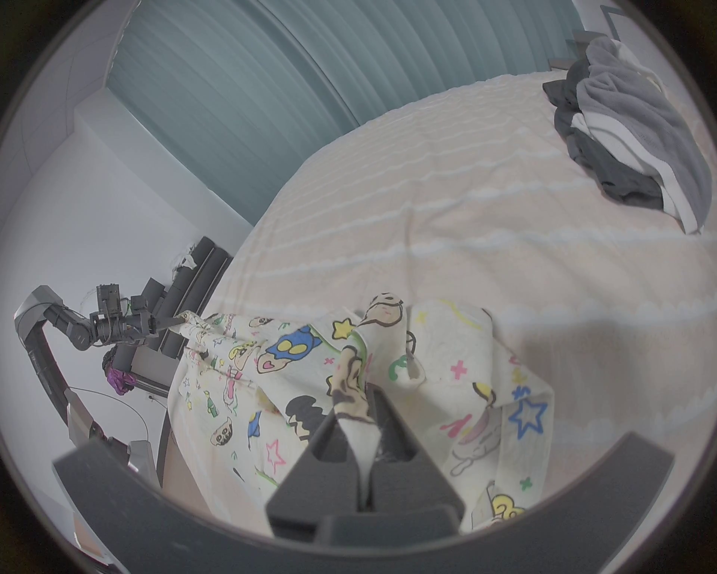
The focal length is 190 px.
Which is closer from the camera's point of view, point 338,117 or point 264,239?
point 264,239

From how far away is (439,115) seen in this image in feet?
1.340

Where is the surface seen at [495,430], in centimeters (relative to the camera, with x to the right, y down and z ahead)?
(8.2, 8.5, 8.4)

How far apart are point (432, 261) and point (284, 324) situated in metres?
0.194

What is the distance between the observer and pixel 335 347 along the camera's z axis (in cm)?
14.3

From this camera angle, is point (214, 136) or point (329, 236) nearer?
point (329, 236)

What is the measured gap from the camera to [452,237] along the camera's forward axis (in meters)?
0.176

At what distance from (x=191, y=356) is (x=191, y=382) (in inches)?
2.19

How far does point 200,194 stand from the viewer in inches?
60.65

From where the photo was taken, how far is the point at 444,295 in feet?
0.511

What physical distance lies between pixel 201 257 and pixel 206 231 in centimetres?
28.4

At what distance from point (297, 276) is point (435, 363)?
245 millimetres

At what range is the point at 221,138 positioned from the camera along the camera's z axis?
1162 mm

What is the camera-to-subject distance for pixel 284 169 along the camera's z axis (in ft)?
4.728

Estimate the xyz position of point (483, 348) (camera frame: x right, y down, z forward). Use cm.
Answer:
(7.0, 3.4, 9.4)

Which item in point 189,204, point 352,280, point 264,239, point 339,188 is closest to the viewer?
point 352,280

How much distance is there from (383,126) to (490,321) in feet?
2.702

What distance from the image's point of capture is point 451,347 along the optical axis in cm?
10.3

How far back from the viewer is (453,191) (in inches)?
8.58

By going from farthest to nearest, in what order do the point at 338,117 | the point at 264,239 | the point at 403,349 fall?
the point at 338,117, the point at 264,239, the point at 403,349

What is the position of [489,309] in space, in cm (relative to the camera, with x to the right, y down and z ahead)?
(9.9, 1.7, 12.9)

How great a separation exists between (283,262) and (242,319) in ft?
0.464

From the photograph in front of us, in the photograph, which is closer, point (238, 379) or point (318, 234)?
point (238, 379)
